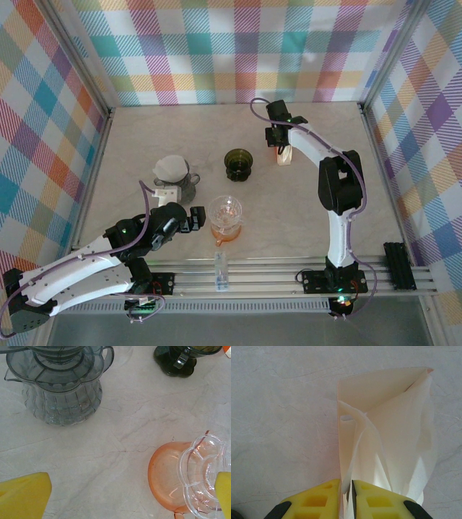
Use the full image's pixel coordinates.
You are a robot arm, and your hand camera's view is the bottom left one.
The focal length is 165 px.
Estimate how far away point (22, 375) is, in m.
0.15
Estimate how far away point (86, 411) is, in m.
0.23
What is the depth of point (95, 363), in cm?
17.8
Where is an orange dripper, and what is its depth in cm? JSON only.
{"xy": [167, 475], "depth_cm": 26.0}
